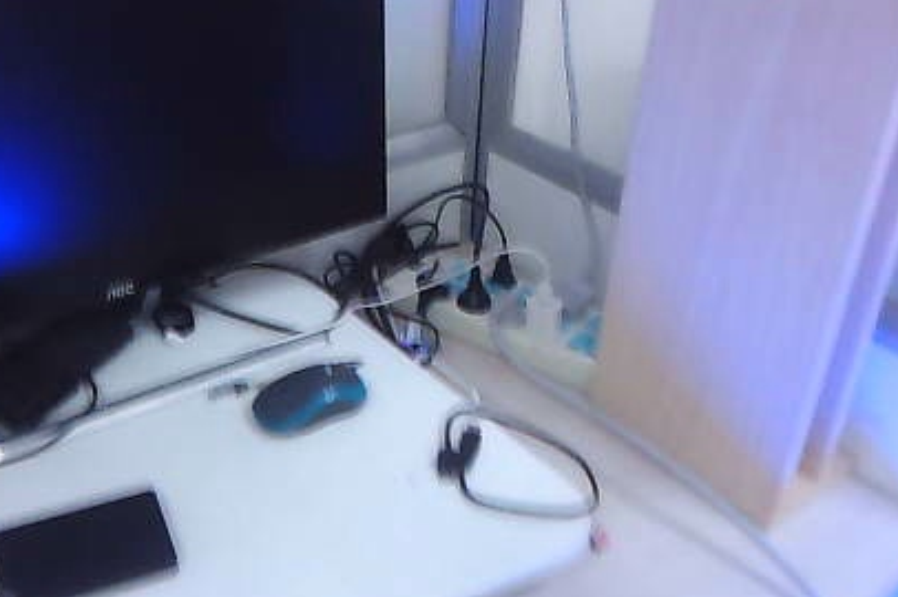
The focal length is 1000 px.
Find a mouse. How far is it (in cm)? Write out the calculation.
Pixel: (321, 392)
Edge pixels: (255, 419), (360, 377)
Size in pixels = √((360 - 255)² + (419 - 377)²) = 113 px
Real size ≈ 9.3 cm
Distance from the camera = focal length × real size / size in pixels = 1000 × 9.3 / 113 = 82.3 cm
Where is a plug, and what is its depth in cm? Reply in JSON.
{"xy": [474, 301], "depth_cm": 103.5}
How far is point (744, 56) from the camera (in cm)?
70.3
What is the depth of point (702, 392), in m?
0.823
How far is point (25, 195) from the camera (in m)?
0.760
